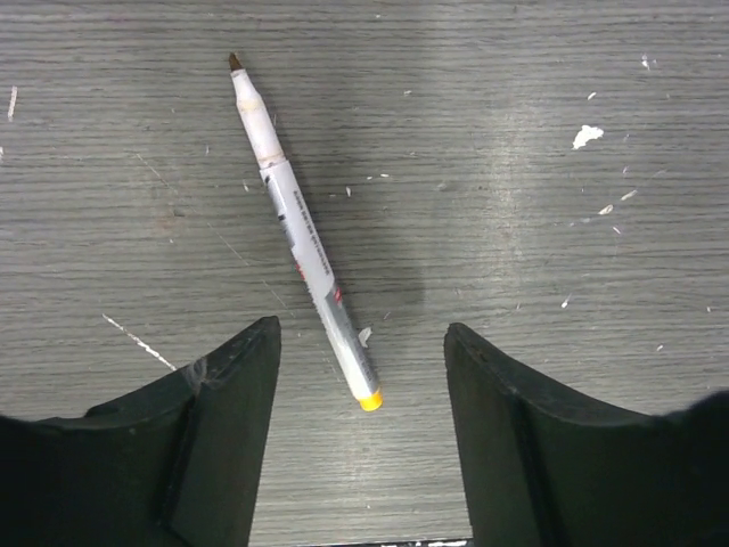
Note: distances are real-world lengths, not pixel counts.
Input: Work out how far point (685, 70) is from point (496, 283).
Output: About 92 millimeters.
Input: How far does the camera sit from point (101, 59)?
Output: About 133 millimeters.
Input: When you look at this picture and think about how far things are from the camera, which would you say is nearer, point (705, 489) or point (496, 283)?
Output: Point (705, 489).
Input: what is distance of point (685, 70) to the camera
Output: About 144 millimeters.
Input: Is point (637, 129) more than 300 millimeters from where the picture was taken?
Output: No.
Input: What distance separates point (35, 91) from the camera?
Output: About 135 millimeters.
